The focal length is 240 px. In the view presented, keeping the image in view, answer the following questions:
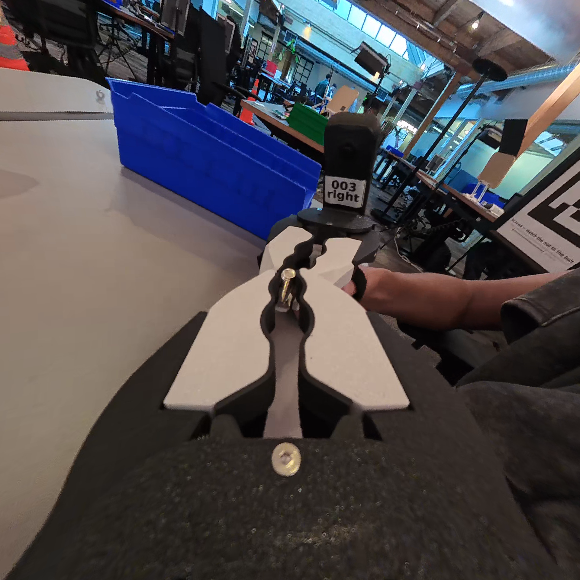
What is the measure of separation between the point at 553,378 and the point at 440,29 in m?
7.74

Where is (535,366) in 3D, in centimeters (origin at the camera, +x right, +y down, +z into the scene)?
(29.3, 9.1, 29.0)

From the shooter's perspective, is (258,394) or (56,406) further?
(56,406)

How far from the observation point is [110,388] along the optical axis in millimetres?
162

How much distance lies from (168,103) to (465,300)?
0.61 m

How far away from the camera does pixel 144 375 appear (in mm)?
70

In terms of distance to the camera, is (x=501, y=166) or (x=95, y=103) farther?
(x=501, y=166)

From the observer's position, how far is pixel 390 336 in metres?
0.08

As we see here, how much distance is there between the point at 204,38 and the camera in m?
1.64

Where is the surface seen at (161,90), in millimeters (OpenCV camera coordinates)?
(-205, -317, 387)

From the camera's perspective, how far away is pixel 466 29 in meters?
4.74

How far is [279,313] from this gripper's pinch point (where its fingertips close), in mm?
146

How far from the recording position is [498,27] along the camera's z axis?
423.9 centimetres

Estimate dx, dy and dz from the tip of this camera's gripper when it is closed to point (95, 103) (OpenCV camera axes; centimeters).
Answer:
(-39.6, -37.1, 35.3)

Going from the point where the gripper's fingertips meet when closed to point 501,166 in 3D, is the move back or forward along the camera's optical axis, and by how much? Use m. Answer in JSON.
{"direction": "forward", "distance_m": 1.768}

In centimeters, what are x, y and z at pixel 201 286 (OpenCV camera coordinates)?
(-9.5, -0.4, 26.2)

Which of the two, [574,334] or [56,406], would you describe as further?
[574,334]

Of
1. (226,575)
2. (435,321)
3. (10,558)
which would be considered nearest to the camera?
(226,575)

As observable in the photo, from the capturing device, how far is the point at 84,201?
0.28 m

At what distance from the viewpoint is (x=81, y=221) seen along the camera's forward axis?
0.840 ft

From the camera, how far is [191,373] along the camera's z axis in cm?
7.1

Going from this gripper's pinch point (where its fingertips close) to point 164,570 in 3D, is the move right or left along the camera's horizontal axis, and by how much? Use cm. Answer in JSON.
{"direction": "left", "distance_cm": 1.8}

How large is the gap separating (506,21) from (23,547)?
5.11 meters

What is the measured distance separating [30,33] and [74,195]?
10.050 feet

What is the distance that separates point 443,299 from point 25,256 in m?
0.52

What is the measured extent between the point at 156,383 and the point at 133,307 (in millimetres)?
174

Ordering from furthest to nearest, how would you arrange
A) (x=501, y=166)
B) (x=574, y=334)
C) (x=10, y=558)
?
(x=501, y=166), (x=574, y=334), (x=10, y=558)
